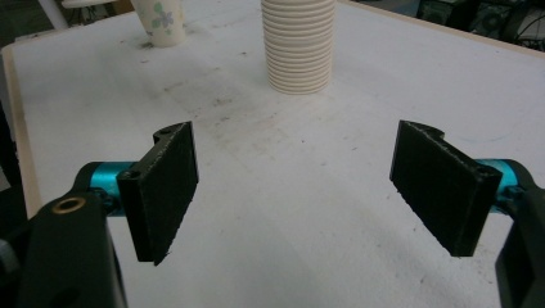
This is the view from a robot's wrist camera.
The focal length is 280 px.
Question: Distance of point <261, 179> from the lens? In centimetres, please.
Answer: 22.0 centimetres

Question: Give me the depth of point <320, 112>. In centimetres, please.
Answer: 27.7 centimetres

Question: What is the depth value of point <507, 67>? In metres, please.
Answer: 0.316 metres

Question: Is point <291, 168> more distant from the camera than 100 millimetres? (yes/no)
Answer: yes

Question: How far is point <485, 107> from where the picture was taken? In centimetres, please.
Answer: 26.6 centimetres

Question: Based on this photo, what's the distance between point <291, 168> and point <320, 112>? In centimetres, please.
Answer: 8.1 centimetres

